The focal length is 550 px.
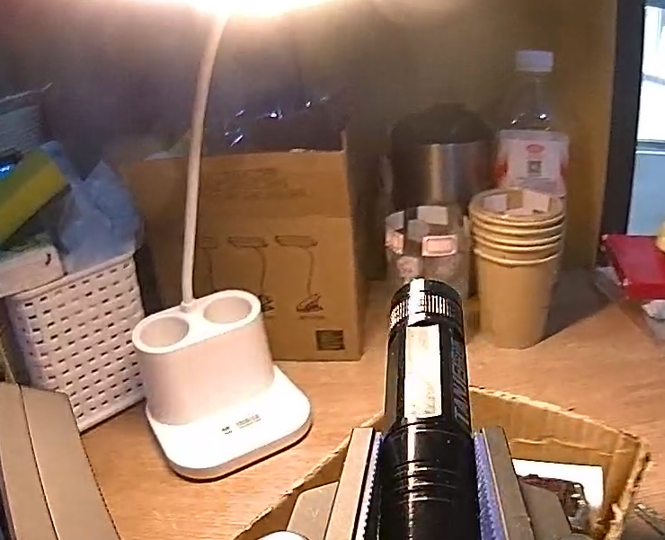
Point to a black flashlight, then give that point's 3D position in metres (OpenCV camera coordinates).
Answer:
(430, 420), at (0.020, 0.032, 0.112)

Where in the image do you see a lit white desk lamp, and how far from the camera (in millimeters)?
(227,393), 358 millimeters

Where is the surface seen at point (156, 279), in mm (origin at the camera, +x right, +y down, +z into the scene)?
(-137, 7, 416)

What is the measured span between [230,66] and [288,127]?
0.296 feet

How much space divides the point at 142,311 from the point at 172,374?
0.071 m

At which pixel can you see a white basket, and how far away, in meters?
[75,330], 0.342 meters

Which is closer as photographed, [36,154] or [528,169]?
[36,154]

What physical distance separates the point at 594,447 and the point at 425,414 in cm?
17.1

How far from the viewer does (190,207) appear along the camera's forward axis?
1.086ft

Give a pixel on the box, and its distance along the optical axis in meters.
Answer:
(623,455), 0.225 meters

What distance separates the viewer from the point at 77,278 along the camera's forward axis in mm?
335

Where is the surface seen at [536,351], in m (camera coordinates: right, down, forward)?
(0.158, 0.064, 0.408)

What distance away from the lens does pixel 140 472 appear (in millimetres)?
328

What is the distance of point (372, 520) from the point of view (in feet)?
0.297

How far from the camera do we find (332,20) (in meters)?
0.422

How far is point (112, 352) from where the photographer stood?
36.8 centimetres

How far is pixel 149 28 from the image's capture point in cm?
43.5

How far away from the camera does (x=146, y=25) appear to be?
17.13 inches

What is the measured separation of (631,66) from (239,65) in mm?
414

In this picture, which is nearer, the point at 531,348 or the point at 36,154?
the point at 36,154
